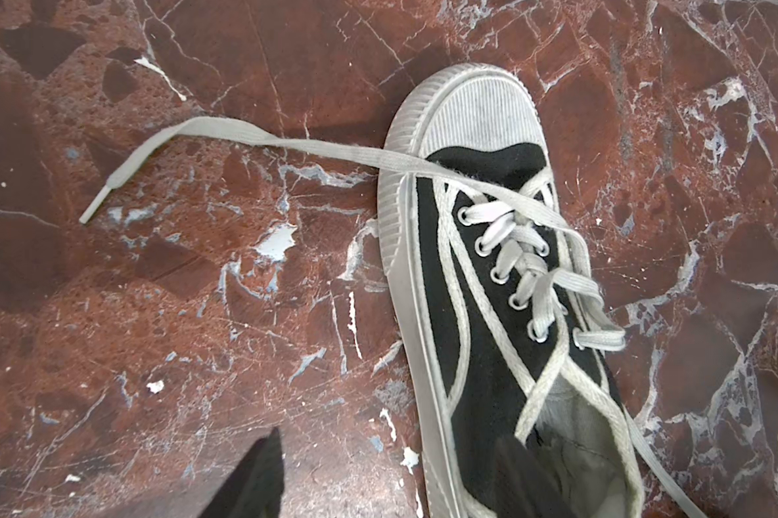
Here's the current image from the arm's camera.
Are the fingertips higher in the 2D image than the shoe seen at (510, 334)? No.
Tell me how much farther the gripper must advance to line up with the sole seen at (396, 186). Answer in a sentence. The along-axis distance from the fingertips to the sole seen at (396, 186) works out to 13.8 centimetres.
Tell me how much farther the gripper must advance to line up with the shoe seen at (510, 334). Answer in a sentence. The along-axis distance from the fingertips to the shoe seen at (510, 334) works out to 8.3 centimetres.
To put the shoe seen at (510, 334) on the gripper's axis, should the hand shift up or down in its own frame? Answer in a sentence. For pointing at the shoe seen at (510, 334), the required vertical shift in the tool frame is down.
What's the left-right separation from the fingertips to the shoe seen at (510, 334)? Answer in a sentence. Laterally, the shoe seen at (510, 334) lies away from the gripper tips by 5.4 centimetres right.
